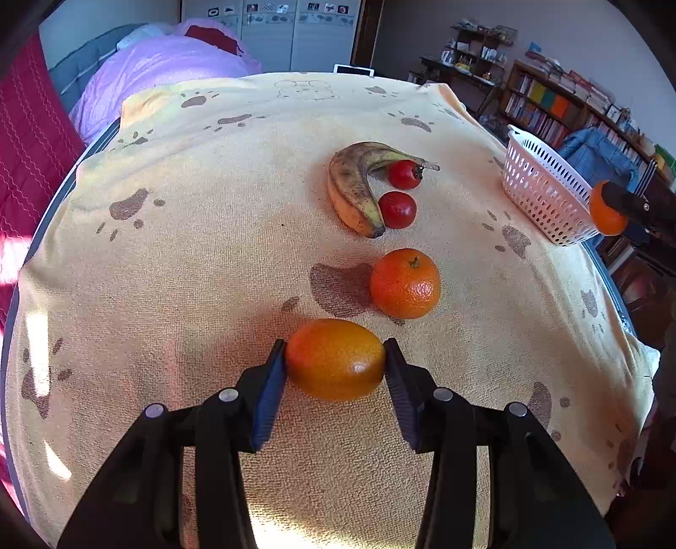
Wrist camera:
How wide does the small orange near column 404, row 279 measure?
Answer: 3.9 centimetres
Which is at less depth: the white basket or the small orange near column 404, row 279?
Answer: The small orange
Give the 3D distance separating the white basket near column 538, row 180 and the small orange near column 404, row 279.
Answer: 21.2 centimetres
